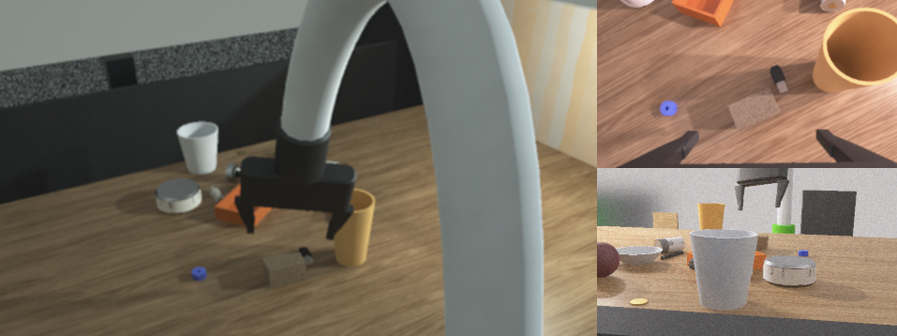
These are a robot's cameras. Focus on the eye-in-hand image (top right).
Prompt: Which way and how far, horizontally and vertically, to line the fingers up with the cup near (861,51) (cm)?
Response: 12.1cm to the right, then 7.8cm up

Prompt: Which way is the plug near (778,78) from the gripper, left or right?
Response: right

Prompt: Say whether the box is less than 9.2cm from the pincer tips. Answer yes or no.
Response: yes

